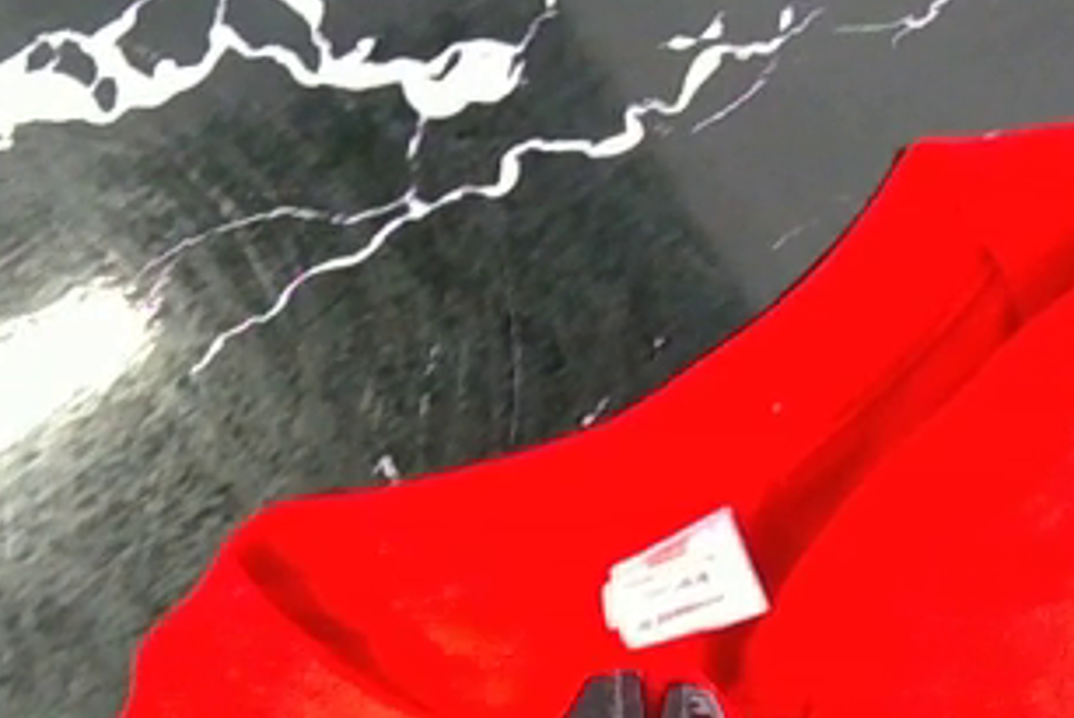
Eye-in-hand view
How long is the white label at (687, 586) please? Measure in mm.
Maybe 27 mm.

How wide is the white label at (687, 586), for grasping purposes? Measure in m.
Looks like 0.017 m.

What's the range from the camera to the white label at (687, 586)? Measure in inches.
About 9.5 in from the camera.

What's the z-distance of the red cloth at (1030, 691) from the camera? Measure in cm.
About 26.4 cm.

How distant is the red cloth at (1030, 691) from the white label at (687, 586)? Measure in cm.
I'd say 7.4 cm.

